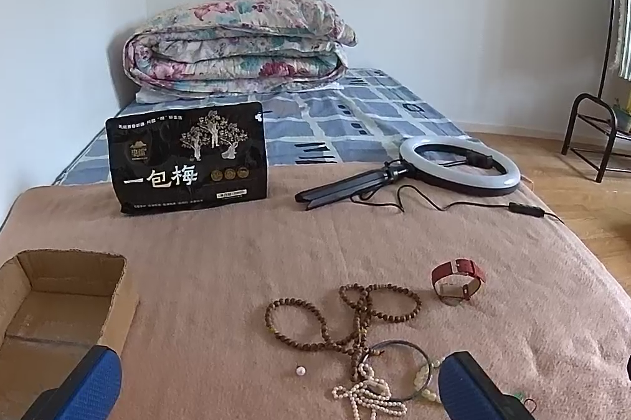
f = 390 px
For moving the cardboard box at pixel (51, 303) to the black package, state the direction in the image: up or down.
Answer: up
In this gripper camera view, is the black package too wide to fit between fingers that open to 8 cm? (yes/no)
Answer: yes
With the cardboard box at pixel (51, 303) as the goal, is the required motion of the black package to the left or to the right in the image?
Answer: left
